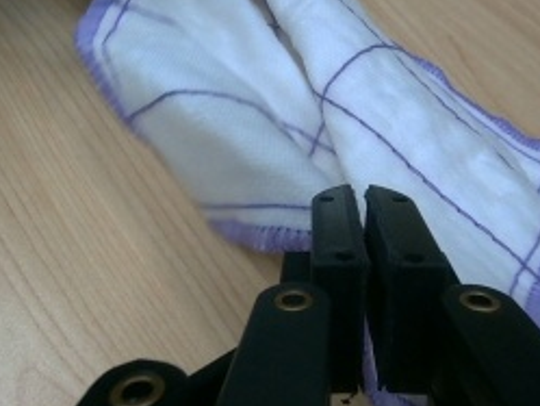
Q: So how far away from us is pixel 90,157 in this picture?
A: 7 inches
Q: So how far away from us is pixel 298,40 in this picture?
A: 7 inches
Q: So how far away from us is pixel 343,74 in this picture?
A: 6 inches
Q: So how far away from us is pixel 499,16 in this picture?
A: 10 inches
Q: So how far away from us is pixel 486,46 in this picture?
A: 9 inches
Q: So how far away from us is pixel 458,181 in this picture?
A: 6 inches
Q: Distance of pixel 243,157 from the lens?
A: 6 inches
